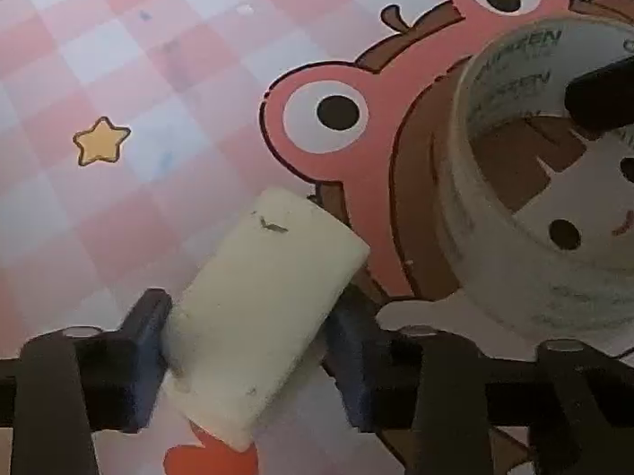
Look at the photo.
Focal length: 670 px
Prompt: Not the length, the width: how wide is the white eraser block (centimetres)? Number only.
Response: 2.7

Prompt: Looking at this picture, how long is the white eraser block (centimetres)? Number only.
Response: 5.4

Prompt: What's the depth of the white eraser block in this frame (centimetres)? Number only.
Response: 13.1

